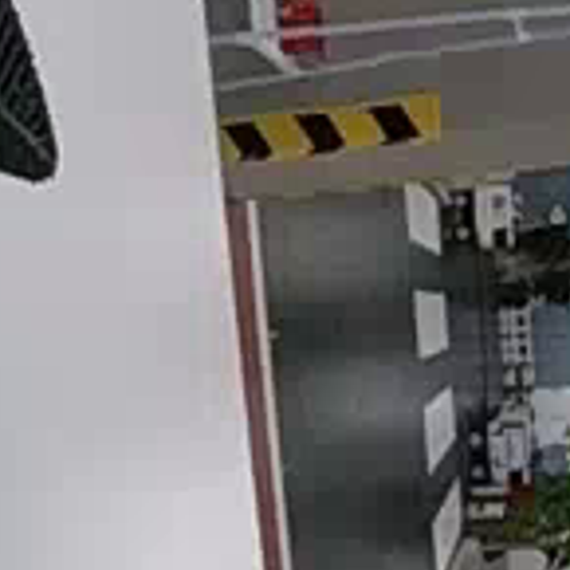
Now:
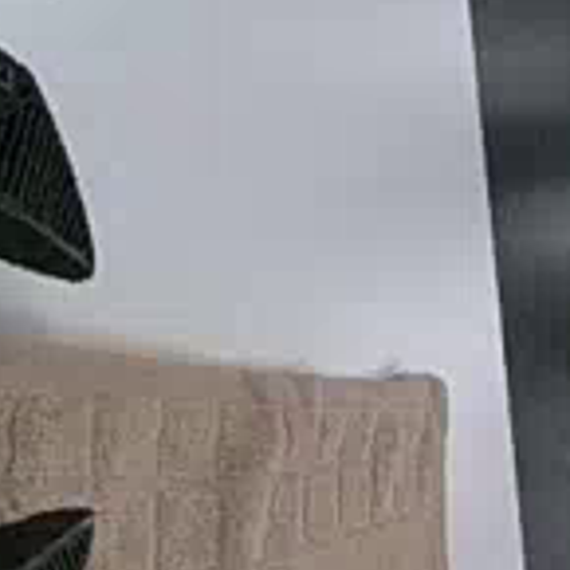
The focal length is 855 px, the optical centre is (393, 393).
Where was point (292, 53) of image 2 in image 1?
[55, 409]
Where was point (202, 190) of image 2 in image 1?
out of view
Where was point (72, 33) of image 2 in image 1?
out of view
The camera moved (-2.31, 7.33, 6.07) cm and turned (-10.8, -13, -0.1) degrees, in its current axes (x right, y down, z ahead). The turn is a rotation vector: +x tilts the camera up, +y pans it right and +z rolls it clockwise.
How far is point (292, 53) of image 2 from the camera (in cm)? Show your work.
In image 1: (55, 409)
Lens distortion: small
Without the rotation = (55, 409) rotated by (10.8, 13, 0.1) degrees = (262, 249)
Parallax in y = 249 - 53 = 196 px
Pixels from centre = 249 - 393 = -144 px
Depth = (focal length × move down - pixels from centre × move ahead) / parallax = (855 × 7.33 - (-144) × 6.07) / 196 = (6267.15 - (-874.08)) / 196 = 7141.23 / 196 = 36.4 cm
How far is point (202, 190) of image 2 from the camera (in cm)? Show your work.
In image 1: out of view, so can't triangulate
Depth by eye ≈ 30.9 cm
